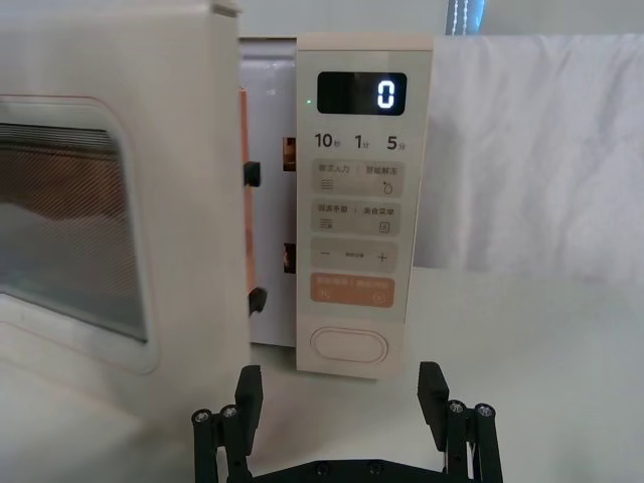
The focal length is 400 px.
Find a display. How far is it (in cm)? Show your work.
Position in the image: (345, 93)
Opposite edges: (317, 92), (405, 94)
Span in the image = √((405 - 317)² + (94 - 92)²) = 88 px
Real span ≈ 5.2 cm
Distance = focal length × real span / span in the image = 400 × 5.2 / 88 = 23.6 cm
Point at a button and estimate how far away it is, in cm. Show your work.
Position in the image: (334, 342)
Opposite edges: (311, 341), (388, 349)
Span in the image = √((388 - 311)² + (349 - 341)²) = 77 px
Real span ≈ 5.7 cm
Distance = focal length × real span / span in the image = 400 × 5.7 / 77 = 29.6 cm
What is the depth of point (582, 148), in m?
0.54
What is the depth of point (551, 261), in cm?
59.6
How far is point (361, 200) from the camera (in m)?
0.26
